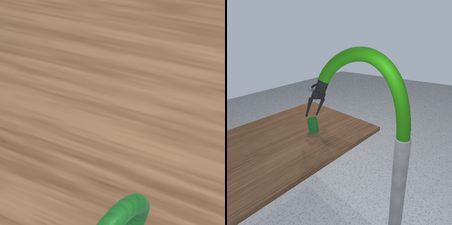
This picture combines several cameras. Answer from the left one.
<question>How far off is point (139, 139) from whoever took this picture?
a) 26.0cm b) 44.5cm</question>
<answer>a</answer>
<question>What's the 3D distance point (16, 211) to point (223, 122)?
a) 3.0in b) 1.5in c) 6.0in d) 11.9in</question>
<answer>c</answer>
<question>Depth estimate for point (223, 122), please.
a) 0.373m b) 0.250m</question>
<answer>b</answer>
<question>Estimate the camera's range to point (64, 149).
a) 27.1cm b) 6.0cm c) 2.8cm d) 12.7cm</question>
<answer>a</answer>
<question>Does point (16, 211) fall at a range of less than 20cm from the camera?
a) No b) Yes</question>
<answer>a</answer>
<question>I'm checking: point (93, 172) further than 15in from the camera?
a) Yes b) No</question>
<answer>b</answer>
